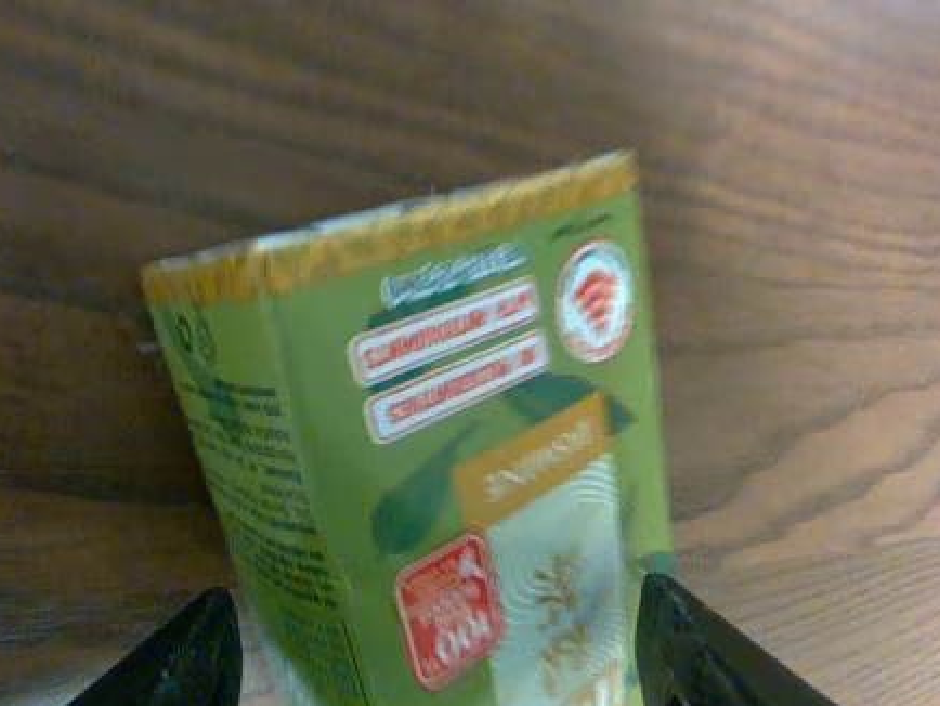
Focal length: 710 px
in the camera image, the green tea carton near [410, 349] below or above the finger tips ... above
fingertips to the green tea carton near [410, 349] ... 44 millimetres
